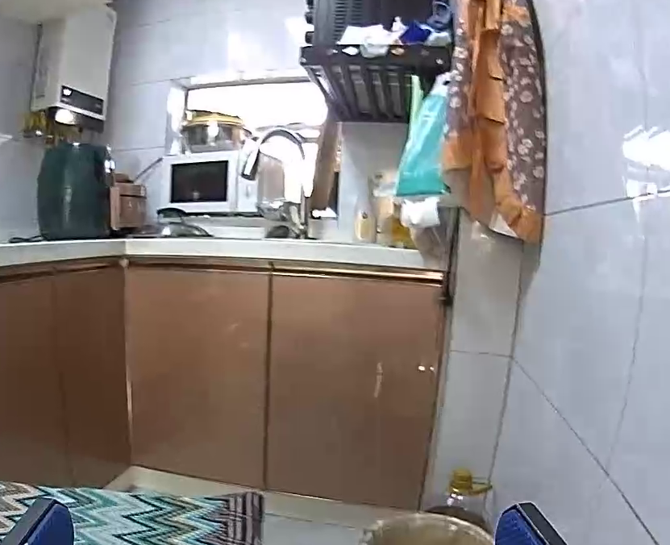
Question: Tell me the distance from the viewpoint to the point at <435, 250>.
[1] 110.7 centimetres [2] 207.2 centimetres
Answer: 1

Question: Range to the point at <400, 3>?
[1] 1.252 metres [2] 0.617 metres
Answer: 1

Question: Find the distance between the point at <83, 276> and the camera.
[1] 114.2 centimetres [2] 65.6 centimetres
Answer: 1

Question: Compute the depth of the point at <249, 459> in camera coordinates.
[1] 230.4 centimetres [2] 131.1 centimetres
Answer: 2

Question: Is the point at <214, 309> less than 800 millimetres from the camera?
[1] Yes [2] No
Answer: 2

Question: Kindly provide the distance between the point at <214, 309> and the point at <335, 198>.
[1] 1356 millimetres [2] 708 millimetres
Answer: 2

